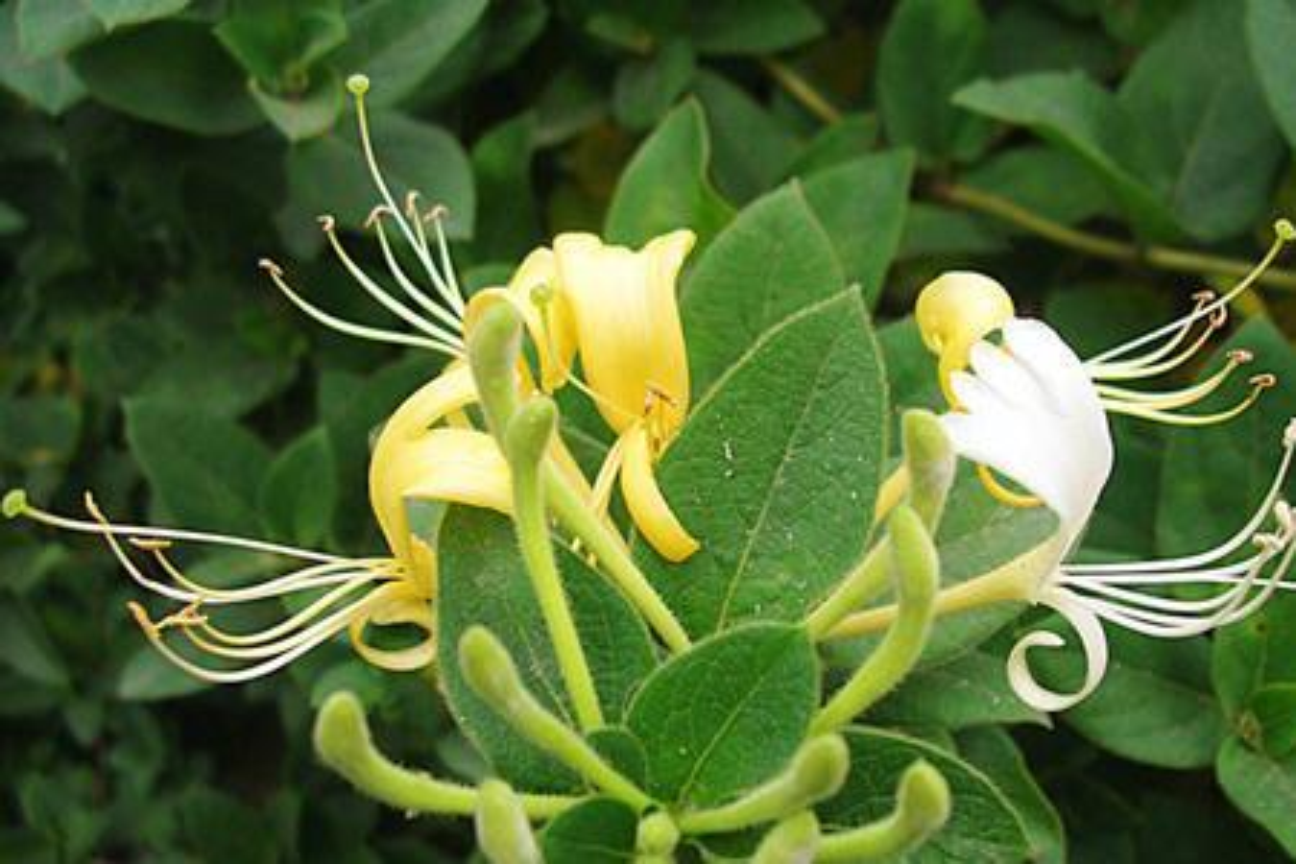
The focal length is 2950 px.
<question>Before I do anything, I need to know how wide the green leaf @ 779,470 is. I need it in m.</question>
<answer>0.019 m</answer>
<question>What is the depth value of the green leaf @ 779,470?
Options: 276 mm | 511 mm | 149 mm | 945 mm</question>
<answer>276 mm</answer>
